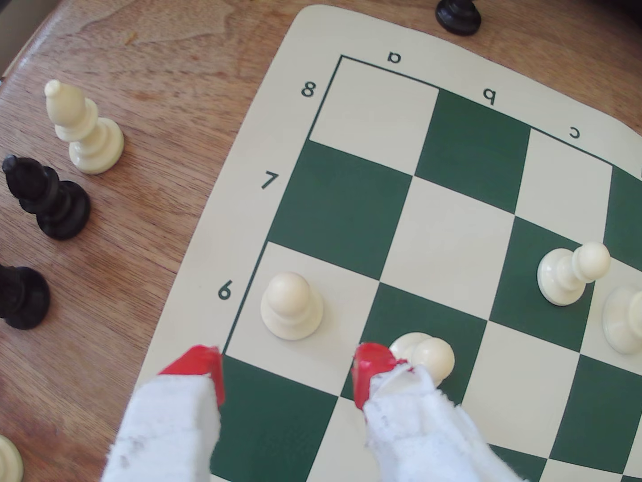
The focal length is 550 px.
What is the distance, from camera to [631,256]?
174 mm

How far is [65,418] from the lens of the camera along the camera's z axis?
155mm

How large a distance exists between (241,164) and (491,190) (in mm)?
84

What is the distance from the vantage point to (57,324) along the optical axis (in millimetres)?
163

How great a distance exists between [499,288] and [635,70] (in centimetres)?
13.2

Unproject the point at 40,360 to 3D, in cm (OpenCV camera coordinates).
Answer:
(-9.4, 4.0, 16.0)

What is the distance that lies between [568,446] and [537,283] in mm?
58

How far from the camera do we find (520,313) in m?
0.168

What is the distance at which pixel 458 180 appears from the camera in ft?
0.588

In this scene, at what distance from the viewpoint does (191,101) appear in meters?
0.186

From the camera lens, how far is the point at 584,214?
0.178 m

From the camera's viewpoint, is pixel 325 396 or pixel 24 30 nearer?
pixel 325 396

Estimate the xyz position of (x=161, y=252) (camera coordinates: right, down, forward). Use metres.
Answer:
(-0.051, 0.004, 0.171)

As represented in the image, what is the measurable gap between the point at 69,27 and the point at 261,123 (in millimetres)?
102

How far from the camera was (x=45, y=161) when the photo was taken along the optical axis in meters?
0.179

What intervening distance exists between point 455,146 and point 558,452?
11.2 centimetres

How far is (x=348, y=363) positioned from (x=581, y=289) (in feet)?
0.269

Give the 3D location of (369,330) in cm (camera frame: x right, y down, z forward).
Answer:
(1.5, 2.7, 16.5)

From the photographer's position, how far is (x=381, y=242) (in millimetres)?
173

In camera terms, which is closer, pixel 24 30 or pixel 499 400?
pixel 499 400

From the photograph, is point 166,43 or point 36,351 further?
point 166,43
